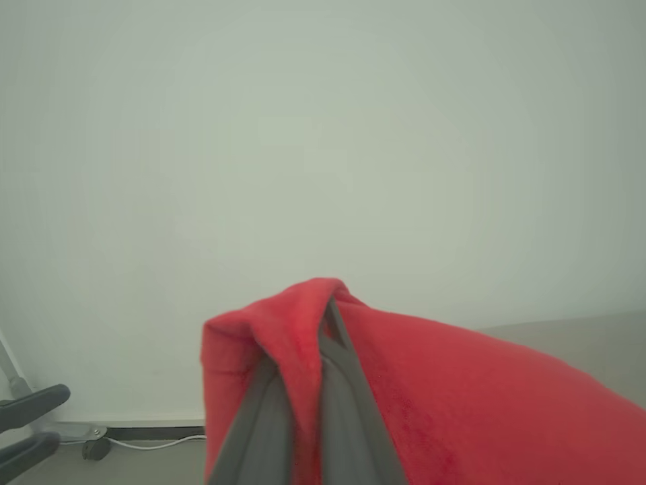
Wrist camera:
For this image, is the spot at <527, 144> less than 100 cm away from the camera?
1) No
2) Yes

2)

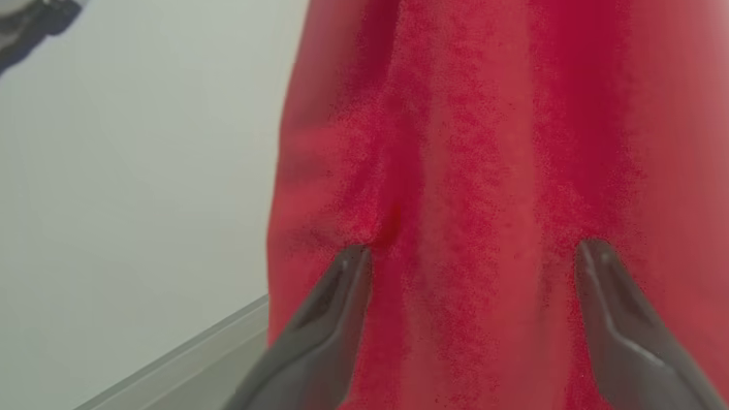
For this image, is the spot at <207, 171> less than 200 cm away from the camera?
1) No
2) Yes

2)

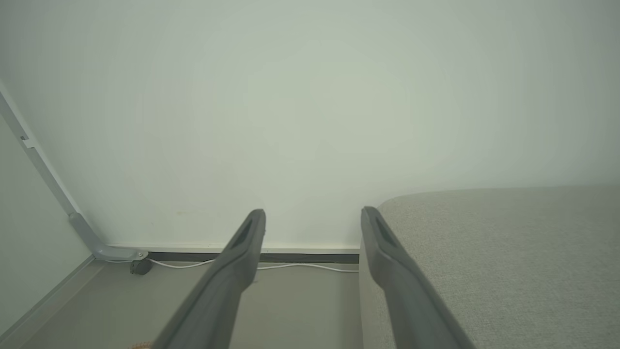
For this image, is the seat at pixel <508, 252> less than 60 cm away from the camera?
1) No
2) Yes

2)

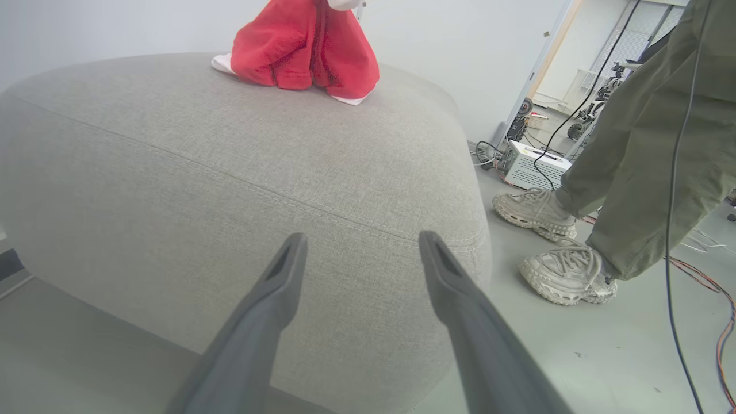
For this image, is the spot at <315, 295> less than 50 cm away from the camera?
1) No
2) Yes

2)

